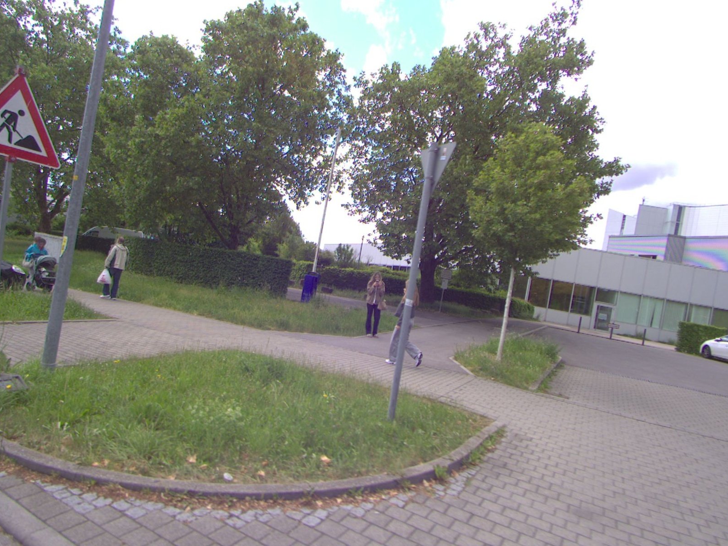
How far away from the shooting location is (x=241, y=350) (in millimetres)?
7413

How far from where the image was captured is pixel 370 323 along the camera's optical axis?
1205cm

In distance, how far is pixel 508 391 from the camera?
7.69 meters

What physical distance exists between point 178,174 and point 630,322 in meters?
33.5

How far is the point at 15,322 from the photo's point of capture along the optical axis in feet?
24.3

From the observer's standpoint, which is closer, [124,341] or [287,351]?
[124,341]

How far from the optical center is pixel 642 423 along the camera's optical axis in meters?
7.01

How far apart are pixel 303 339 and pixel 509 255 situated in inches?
195

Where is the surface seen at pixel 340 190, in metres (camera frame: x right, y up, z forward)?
(-1.50, 4.91, 27.93)

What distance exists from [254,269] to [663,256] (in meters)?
41.2

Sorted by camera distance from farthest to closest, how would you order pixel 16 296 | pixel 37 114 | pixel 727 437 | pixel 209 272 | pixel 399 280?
pixel 399 280 > pixel 209 272 > pixel 16 296 > pixel 727 437 > pixel 37 114

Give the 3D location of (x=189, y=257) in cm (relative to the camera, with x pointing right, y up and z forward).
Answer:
(-720, 61, 1821)

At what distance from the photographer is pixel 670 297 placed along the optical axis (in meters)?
35.0

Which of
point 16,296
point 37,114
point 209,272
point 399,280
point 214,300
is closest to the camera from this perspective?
point 37,114

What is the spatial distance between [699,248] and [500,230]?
42.3 metres

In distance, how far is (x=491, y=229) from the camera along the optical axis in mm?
10549

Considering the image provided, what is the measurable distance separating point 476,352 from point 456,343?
280 centimetres

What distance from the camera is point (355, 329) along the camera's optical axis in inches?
477

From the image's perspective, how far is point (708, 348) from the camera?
2386 cm

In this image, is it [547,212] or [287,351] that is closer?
[287,351]

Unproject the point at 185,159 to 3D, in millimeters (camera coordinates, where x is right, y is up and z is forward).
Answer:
(-7089, 4329, 17598)

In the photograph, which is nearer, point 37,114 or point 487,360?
point 37,114

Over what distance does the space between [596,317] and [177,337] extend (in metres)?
34.5
